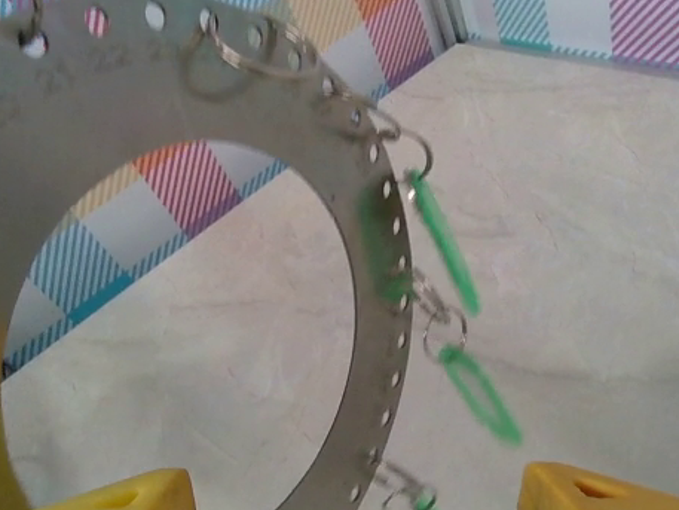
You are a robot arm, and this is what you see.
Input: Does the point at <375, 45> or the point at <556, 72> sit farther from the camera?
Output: point at <375, 45>
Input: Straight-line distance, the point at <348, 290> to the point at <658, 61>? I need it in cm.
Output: 40.6
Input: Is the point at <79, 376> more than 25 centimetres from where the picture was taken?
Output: Yes
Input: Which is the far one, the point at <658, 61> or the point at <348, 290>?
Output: point at <658, 61>
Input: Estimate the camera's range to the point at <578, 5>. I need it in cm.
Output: 64.6
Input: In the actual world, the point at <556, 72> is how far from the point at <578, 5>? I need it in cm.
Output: 7.8
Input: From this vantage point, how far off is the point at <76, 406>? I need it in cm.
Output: 55.5
